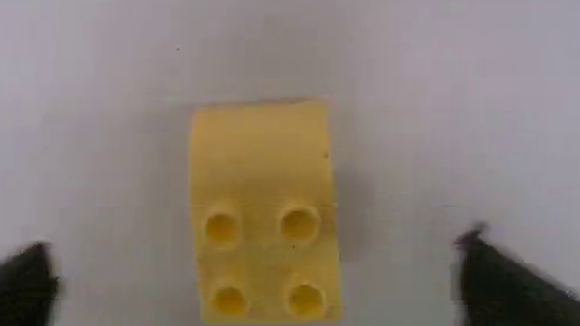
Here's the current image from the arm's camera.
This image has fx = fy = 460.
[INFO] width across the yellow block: 3.0 centimetres
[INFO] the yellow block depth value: 9.4 centimetres
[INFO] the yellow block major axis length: 4.7 centimetres
